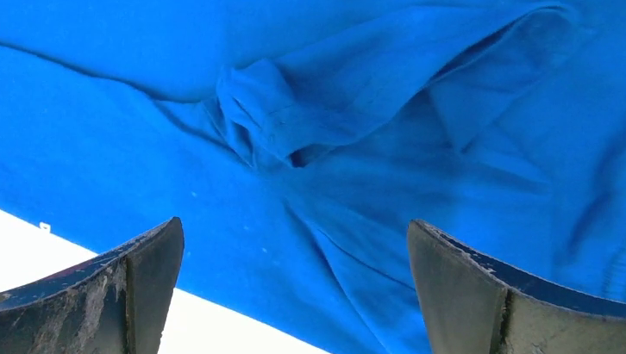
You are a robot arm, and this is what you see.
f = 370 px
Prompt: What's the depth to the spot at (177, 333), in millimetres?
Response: The depth is 247 mm.

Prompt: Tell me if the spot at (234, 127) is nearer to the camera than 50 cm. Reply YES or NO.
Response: YES

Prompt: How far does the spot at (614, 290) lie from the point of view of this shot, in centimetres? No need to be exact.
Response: The spot at (614, 290) sits about 18 cm away.

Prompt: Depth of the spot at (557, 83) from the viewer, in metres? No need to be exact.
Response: 0.17 m.

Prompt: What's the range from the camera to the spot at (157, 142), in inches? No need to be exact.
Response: About 9 in.

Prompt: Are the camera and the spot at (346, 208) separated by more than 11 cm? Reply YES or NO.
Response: YES

